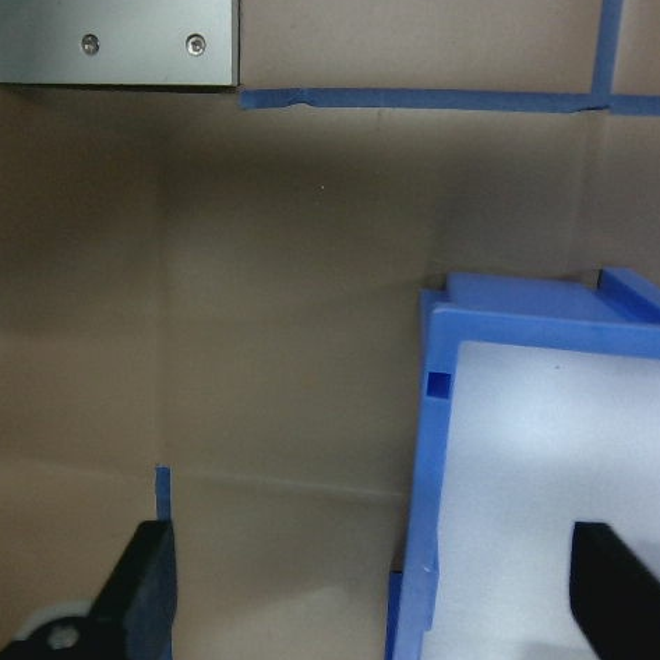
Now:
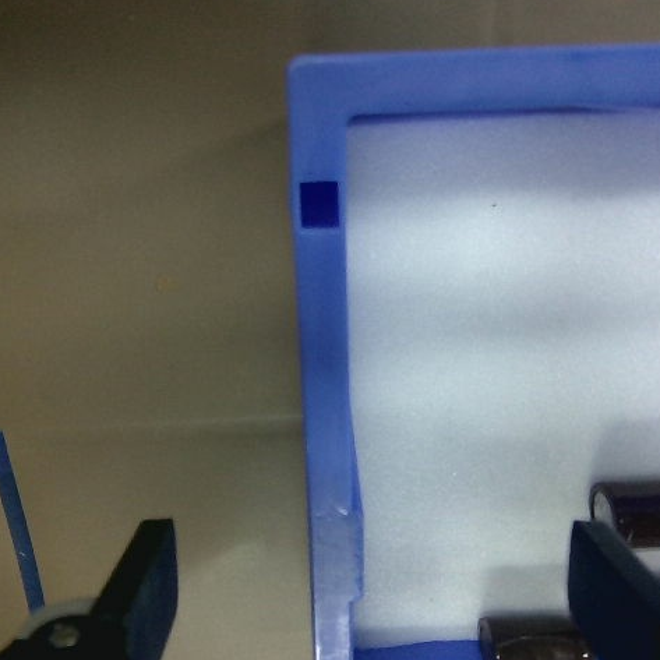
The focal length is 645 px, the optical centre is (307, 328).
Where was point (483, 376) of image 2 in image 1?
[537, 486]
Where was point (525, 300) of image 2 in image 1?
[576, 433]
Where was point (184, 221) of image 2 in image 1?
[329, 340]
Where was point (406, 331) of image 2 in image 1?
[481, 442]
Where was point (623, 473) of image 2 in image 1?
hidden
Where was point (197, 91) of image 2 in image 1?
[353, 255]
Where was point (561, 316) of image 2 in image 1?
[604, 449]
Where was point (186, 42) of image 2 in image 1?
[351, 223]
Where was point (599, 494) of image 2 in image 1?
hidden
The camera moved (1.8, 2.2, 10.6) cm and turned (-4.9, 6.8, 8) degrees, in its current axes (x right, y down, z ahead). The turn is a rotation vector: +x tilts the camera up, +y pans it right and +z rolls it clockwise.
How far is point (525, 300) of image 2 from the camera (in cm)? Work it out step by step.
In image 1: (576, 433)
Lens distortion: small
With the camera's turn undone = (576, 433) rotated by (4.9, -6.8, -8) degrees = (496, 343)
Disparity in y = 343 - 300 = 43 px
Pixels from centre = 343 - 328 = 15 px
Depth = (focal length · move down - pixels from centre · move ahead) / disparity = (645 · 2.2 - 15 · 10.6) / 43 = (1419 - 159) / 43 = 1260 / 43 = 29.3 cm
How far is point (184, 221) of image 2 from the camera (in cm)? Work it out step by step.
In image 1: (329, 340)
Lens distortion: small
With the camera's turn undone = (329, 340) rotated by (4.9, -6.8, -8) degrees = (250, 287)
Disparity in x = 250 - 184 = 66 px
Pixels from centre = 250 - 307 = -57 px
Depth = (focal length · move right - pixels from centre · move ahead) / disparity = (645 · 1.8 - (-57) · 10.6) / 66 = (1161 - (-604.2)) / 66 = 1765.2 / 66 = 26.7 cm
